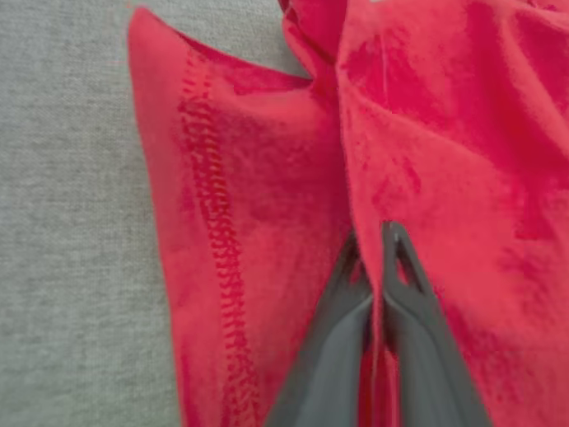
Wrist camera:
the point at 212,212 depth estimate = 10.9 cm
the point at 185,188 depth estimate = 10.9 cm
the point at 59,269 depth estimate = 10.2 cm
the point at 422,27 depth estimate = 13.3 cm
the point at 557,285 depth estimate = 9.8 cm
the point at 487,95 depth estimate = 12.4 cm
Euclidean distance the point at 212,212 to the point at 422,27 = 9.5 cm
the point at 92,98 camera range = 13.1 cm
